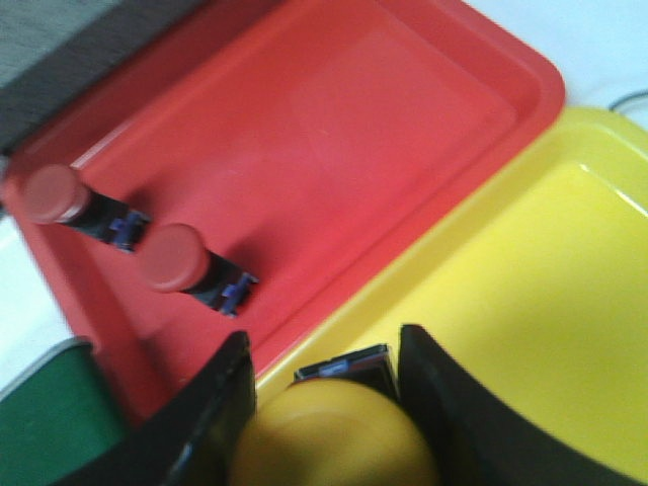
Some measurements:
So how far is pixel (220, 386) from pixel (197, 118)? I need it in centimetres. 33.2 cm
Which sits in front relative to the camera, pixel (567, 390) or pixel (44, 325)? pixel (567, 390)
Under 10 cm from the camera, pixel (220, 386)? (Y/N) Y
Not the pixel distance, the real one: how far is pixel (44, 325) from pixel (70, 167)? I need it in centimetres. 12.9 cm
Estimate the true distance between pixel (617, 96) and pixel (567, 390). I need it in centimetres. 18.1 cm
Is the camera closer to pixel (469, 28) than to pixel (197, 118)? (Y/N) Y
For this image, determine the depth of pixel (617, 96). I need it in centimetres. 31.1 cm
